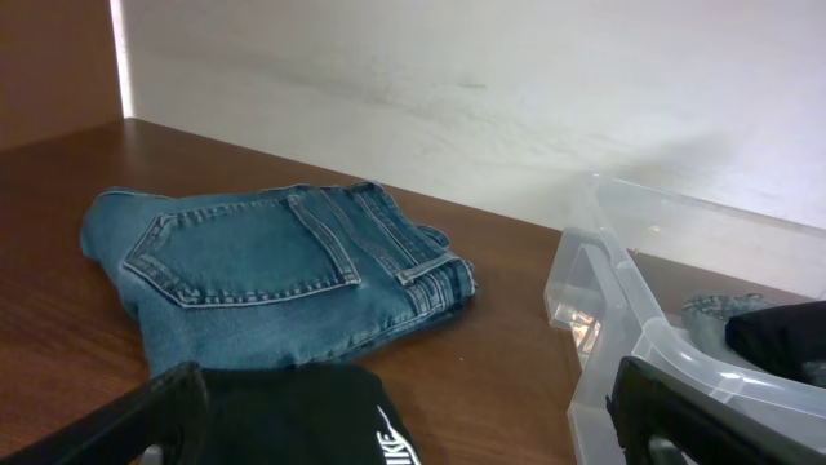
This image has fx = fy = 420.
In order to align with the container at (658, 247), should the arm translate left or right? Confirmed: right.
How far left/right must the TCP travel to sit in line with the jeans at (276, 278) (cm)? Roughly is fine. Roughly 10 cm left.
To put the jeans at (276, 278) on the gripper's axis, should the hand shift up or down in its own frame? For pointing at the jeans at (276, 278), the required vertical shift in the gripper frame is down.
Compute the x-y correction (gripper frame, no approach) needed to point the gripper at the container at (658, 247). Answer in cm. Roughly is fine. Move the gripper 25 cm right and 13 cm down.
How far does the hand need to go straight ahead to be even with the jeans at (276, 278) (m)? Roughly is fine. 0.19 m in the pointing direction.
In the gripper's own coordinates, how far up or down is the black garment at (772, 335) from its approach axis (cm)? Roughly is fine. Move 16 cm down.
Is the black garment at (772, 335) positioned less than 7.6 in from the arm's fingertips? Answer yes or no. no
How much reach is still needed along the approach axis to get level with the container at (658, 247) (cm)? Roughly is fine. Roughly 31 cm ahead of the tips.
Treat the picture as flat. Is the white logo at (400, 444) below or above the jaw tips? The white logo at (400, 444) appears below the jaw tips in the picture.
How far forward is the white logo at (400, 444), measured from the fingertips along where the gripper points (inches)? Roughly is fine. About 4 in along the axis.
